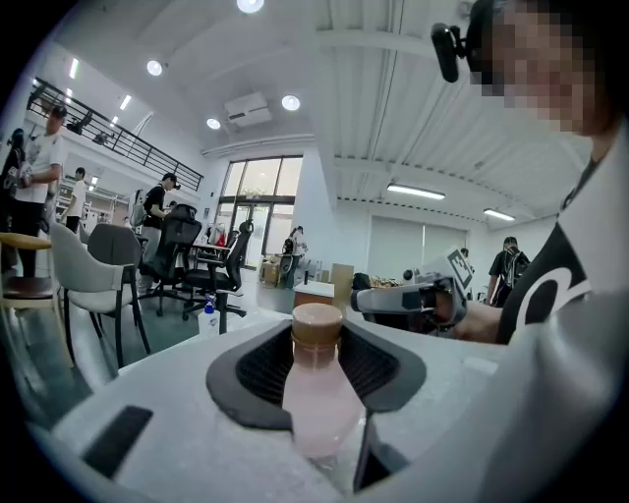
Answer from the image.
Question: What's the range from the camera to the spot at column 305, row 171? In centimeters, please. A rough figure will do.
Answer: around 465 centimeters

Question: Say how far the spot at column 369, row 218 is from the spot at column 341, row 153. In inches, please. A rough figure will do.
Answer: around 94 inches

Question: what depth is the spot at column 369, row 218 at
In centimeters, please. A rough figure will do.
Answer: around 423 centimeters

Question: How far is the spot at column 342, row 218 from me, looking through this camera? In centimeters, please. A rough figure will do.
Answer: around 435 centimeters

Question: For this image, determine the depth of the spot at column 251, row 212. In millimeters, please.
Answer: around 5145 millimeters

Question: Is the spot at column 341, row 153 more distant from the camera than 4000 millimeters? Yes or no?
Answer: no

